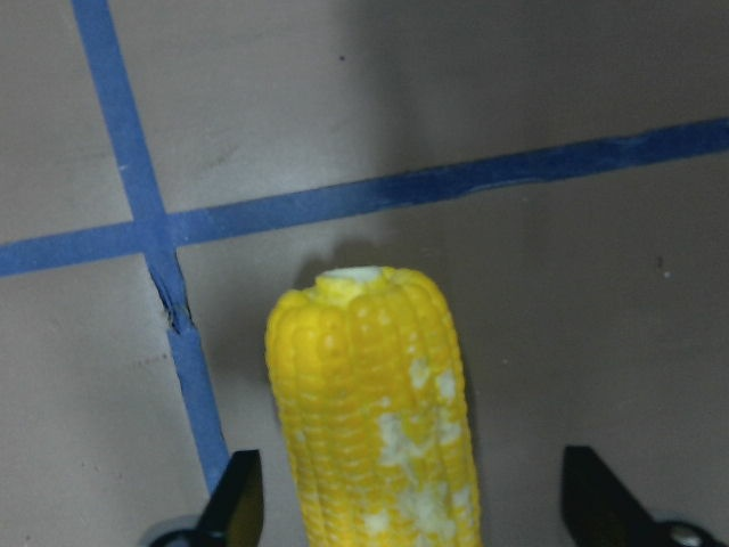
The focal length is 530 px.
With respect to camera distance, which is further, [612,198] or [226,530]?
[612,198]

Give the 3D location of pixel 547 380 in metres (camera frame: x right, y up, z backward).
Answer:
(0.060, -0.035, -0.175)

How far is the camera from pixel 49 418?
173 mm

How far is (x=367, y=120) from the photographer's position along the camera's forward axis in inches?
6.06

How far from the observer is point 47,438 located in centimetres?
17.5

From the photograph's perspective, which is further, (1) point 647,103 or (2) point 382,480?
(1) point 647,103

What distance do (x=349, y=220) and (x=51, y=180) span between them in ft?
0.289

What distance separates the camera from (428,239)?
163 millimetres

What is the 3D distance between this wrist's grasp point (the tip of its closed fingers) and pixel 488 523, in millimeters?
51

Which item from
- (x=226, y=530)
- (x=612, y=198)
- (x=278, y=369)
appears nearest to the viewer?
(x=226, y=530)

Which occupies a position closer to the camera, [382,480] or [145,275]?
[382,480]

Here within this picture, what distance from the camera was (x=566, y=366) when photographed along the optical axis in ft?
0.571

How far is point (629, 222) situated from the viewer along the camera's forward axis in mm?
163

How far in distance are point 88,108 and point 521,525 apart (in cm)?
19.6

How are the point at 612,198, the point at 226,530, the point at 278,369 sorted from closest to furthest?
the point at 226,530, the point at 278,369, the point at 612,198

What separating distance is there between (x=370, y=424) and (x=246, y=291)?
0.062 m

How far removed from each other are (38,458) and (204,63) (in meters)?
0.140

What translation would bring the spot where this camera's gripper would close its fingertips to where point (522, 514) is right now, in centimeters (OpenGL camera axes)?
(4.2, -2.7, -2.7)

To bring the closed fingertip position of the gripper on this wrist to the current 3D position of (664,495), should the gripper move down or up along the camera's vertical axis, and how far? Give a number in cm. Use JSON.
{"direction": "down", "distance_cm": 2.0}

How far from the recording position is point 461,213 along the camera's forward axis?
0.161m

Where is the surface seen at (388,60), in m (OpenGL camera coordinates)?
(0.006, 0.061, -0.150)

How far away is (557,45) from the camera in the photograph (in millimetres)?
150

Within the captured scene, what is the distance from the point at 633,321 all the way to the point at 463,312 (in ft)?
0.183

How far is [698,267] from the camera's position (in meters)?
0.167

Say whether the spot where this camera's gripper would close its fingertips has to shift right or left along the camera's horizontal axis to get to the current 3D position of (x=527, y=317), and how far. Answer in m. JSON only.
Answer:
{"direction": "right", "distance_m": 0.039}

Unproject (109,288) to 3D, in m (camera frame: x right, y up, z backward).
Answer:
(-0.080, -0.004, -0.163)
